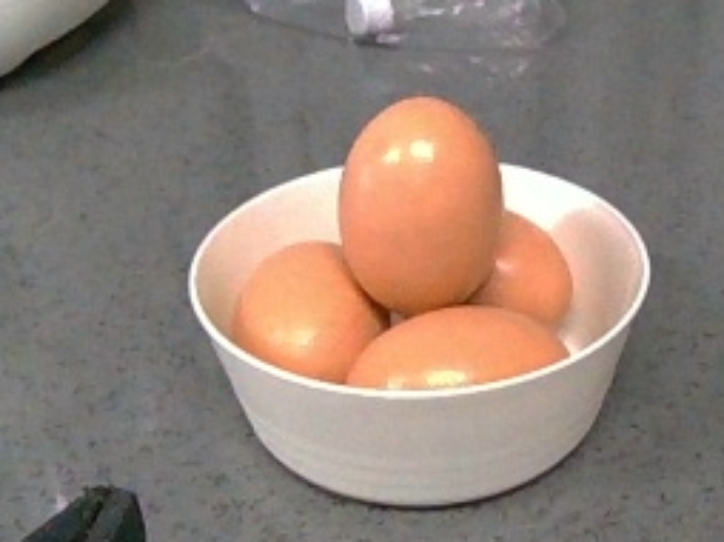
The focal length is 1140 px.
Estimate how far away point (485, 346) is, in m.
0.27
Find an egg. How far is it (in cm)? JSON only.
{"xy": [423, 183], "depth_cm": 27.8}
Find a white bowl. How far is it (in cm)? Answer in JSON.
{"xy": [417, 449], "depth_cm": 26.2}
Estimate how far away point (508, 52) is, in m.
0.57
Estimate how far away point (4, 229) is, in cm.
41.0
